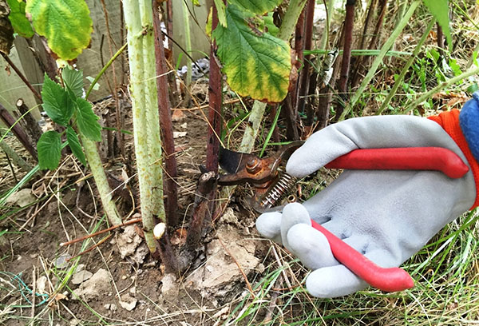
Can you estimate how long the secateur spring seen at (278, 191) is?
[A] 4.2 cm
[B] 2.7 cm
A
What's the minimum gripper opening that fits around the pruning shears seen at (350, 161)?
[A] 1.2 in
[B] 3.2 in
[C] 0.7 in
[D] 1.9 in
B
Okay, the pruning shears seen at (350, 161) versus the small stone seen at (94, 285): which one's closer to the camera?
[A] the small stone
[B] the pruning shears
B
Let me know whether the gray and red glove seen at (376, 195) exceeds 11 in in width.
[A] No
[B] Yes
A
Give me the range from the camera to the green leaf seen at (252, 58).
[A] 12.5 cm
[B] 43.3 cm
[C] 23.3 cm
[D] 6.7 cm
B
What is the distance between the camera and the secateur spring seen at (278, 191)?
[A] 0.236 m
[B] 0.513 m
B
